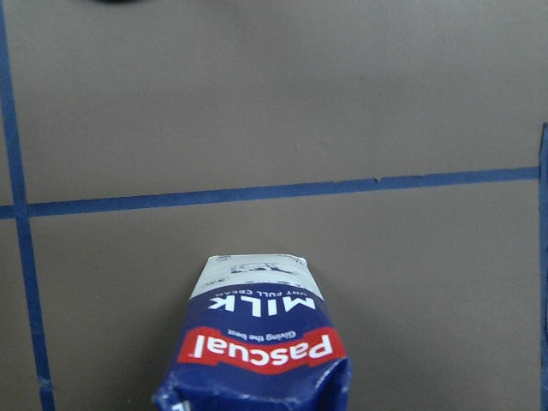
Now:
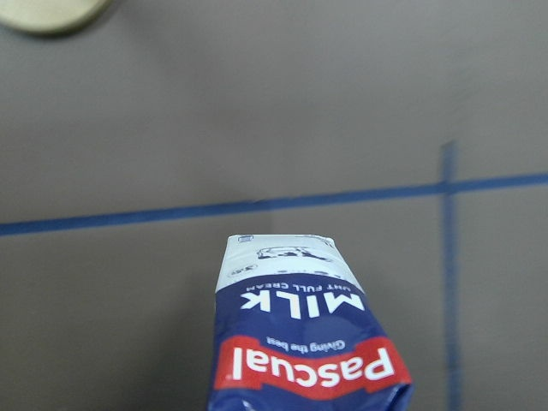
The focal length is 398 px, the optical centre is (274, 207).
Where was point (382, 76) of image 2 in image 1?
out of view
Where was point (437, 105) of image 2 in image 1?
out of view
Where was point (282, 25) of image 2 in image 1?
out of view
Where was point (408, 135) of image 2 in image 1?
out of view
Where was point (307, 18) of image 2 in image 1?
out of view
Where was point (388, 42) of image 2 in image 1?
out of view
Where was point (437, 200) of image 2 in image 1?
out of view
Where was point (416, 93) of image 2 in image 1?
out of view
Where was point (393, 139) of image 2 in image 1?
out of view
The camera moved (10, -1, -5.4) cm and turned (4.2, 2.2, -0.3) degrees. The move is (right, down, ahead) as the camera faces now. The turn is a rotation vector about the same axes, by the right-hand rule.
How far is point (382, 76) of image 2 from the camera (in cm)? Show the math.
In image 1: out of view, so can't triangulate
Depth by eye ~ 36.3 cm
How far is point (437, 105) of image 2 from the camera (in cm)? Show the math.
In image 1: out of view, so can't triangulate
Depth by eye ~ 36.8 cm
